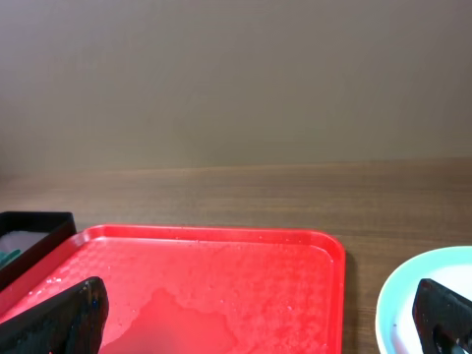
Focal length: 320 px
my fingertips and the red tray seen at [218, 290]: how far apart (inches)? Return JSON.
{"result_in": 11.0}
